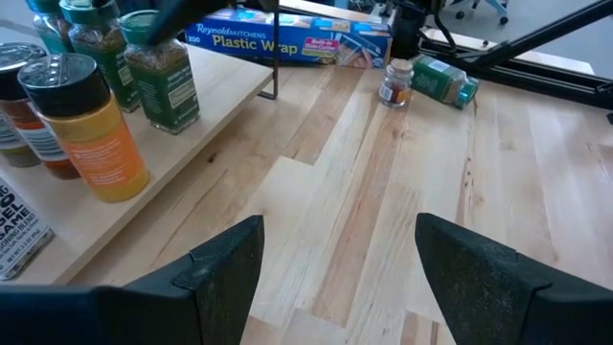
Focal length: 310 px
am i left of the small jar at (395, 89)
Yes.
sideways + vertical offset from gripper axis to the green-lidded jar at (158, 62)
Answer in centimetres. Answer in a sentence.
In the gripper's frame, pointing the fingers straight at the green-lidded jar at (158, 62) calls for a shift of 14.1 centimetres to the left and 5.5 centimetres up.
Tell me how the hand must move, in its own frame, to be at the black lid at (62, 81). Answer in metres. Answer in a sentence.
Measured from the fingertips in the gripper's own frame, the black lid at (62, 81) lies 0.161 metres to the left, 0.045 metres up and 0.098 metres forward.
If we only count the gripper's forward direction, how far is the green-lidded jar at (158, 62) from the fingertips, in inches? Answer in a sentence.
To be level with the green-lidded jar at (158, 62), the gripper must still advance 7.4 inches.
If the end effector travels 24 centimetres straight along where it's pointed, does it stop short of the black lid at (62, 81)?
No.
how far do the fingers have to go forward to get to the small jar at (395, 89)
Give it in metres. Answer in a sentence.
For the fingertips to be even with the small jar at (395, 89), the arm must advance 0.366 metres.
